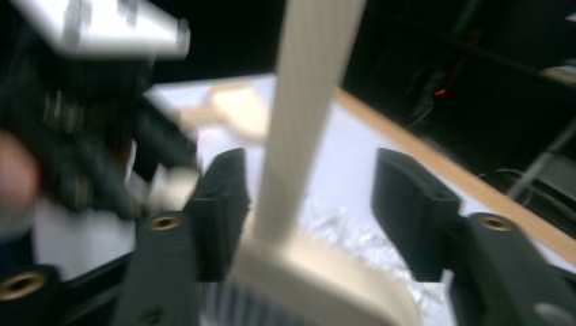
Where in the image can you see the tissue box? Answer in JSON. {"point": null}
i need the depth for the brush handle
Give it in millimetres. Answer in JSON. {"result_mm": 82}
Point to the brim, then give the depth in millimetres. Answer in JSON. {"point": null, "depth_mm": null}
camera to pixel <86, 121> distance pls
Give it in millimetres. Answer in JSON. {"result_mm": 157}
